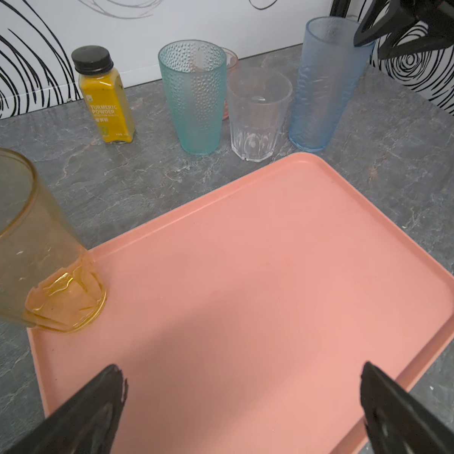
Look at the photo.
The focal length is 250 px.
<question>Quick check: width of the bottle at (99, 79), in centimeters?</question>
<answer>4.9 centimeters</answer>
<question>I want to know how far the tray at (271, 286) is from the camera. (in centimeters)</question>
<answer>The tray at (271, 286) sits about 27.0 centimeters away.</answer>
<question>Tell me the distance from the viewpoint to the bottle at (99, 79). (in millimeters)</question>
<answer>Depth: 307 millimeters.</answer>
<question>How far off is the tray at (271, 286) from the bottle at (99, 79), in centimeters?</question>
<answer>About 30.6 centimeters, straight-line.</answer>
